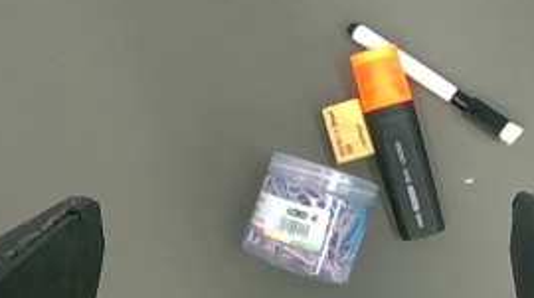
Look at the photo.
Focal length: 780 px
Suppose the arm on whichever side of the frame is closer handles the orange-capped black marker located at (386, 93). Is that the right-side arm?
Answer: yes
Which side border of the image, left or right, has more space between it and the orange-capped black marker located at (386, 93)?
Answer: left
